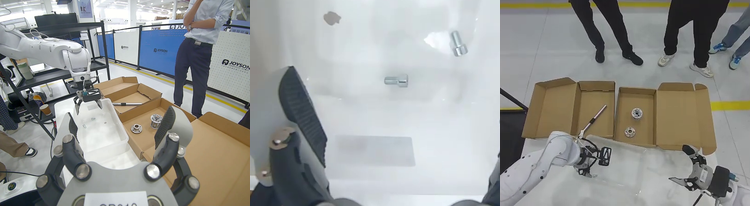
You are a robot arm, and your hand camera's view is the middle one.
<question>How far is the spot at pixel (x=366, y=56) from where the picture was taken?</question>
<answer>20.3 cm.</answer>
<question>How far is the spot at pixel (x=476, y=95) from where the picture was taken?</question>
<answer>22.0 cm.</answer>
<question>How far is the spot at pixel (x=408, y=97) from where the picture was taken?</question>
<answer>22.2 cm.</answer>
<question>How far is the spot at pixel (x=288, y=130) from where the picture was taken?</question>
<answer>9.2 cm.</answer>
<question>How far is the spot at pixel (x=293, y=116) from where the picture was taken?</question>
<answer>10.0 cm.</answer>
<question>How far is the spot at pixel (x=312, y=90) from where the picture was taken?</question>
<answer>21.4 cm.</answer>
